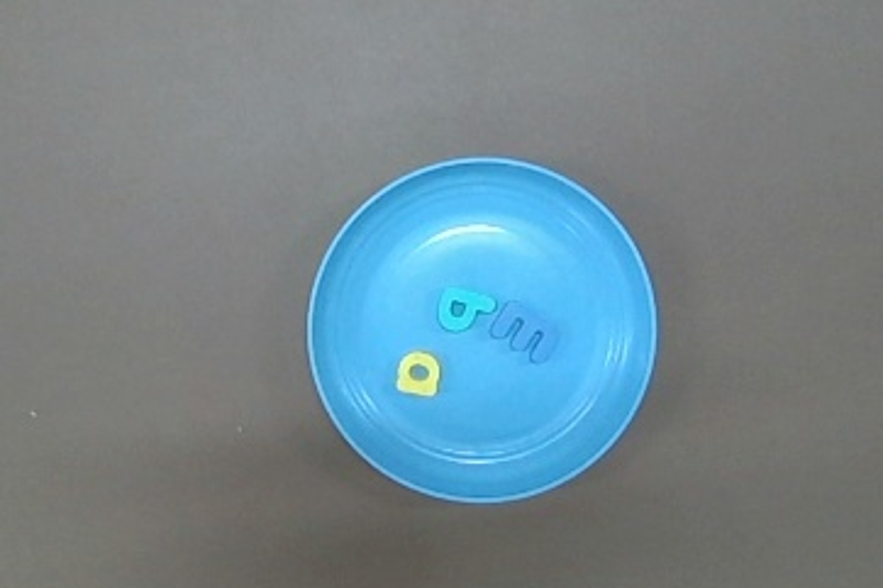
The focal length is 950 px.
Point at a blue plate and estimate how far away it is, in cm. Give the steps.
Location: (481, 325)
Edge pixels: (308, 330), (654, 330)
Apparent size = 654 - 308 = 346 px
Physical size: about 19.6 cm
Distance = focal length * physical size / apparent size = 950 * 19.6 / 346 = 53.8 cm
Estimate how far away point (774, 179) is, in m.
0.551
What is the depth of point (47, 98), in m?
0.564
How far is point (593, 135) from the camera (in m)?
0.554
